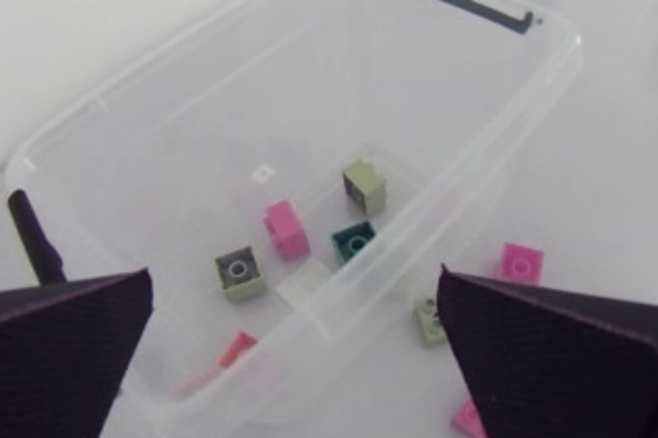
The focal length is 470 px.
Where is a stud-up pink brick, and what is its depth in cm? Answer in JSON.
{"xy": [286, 234], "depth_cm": 33.7}
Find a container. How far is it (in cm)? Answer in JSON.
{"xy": [383, 65], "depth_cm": 36.2}
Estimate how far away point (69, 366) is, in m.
0.07
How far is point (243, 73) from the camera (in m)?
0.31
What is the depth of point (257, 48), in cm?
30.5
